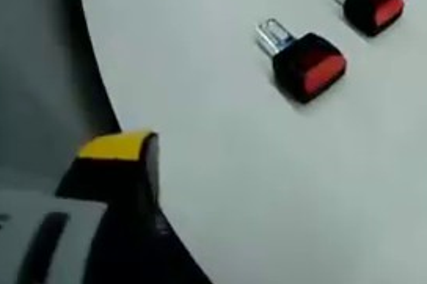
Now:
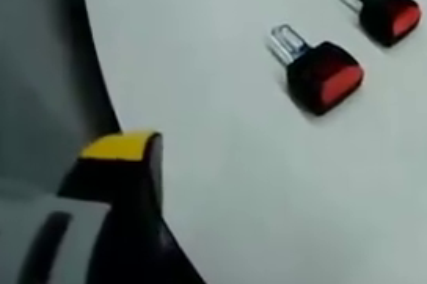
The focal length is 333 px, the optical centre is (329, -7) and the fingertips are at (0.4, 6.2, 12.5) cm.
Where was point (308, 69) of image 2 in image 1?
[293, 60]
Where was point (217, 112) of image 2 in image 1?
[209, 105]
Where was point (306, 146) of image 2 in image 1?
[297, 137]
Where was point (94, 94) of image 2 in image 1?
[94, 94]
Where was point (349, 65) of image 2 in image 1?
[332, 54]
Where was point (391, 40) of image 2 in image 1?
[375, 30]
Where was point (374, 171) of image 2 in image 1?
[361, 159]
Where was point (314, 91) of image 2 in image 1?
[299, 80]
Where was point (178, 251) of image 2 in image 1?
[179, 247]
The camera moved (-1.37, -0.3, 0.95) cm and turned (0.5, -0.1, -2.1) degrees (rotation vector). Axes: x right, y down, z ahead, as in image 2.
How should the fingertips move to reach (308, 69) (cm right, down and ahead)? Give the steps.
Match in image 1: (293, 60)
Lens distortion: small
Without the rotation = (293, 60) rotated by (-0.5, 0.1, 2.1) degrees = (291, 62)
Disparity in x = 291 - 308 = -17 px
Pixels from centre = 291 - 329 = -38 px
Depth = (focal length * move right - pixels from centre * move ahead) / disparity = (333 * (-1.37) - (-38) * 0.95) / (-17) = (-456.21 - (-36.1)) / (-17) = -420.11 / (-17) = 24.7 cm
Right of the camera ≈ -1.6 cm
Down from the camera ≈ 5.8 cm
Offset = (right, down, depth) - fingertips = (-1.6, 5.8, 24.7) - (0.4, 6.2, 12.5) = (-2.0, -0.4, 12.2) cm
Would closing now pinch that exact spot? no
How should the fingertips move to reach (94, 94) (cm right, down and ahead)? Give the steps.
Match in image 1: (94, 94)
Lens distortion: too large to triangulate
Depth by eye ≈ 24.7 cm
Right of the camera ≈ -22.2 cm
Down from the camera ≈ 9.6 cm
Offset = (right, down, depth) - fingertips = (-22.2, 9.6, 24.7) - (0.4, 6.2, 12.5) = (-22.6, 3.4, 12.2) cm
Would closing now pinch that exact spot? no
